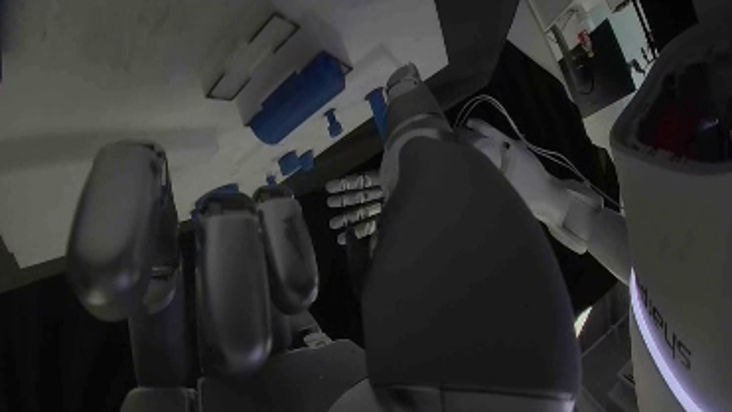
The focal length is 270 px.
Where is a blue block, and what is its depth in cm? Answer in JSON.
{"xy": [300, 95], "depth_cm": 14.8}
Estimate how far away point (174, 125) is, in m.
0.156
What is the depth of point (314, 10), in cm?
13.3
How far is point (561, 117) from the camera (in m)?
1.067
